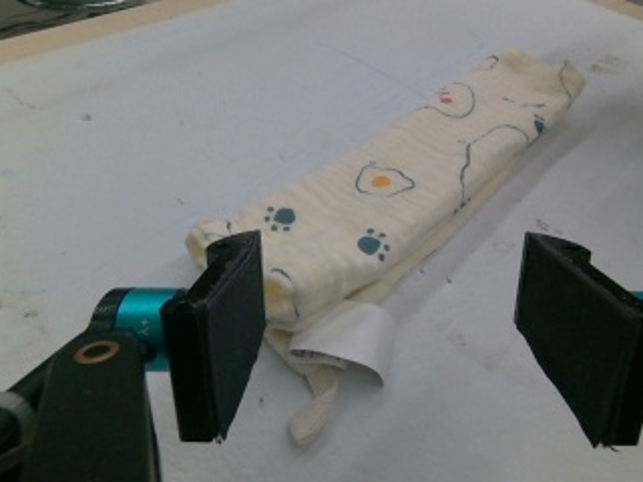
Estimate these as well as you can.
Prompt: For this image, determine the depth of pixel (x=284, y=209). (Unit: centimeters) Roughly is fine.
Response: around 21 cm

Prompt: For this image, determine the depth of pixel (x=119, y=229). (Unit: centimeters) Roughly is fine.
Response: around 22 cm

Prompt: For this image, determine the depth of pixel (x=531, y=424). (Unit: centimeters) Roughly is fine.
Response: around 17 cm

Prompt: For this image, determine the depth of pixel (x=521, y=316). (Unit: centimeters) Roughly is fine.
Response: around 10 cm

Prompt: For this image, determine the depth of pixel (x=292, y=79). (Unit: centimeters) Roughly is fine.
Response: around 33 cm

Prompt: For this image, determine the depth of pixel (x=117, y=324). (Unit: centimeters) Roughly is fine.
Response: around 8 cm

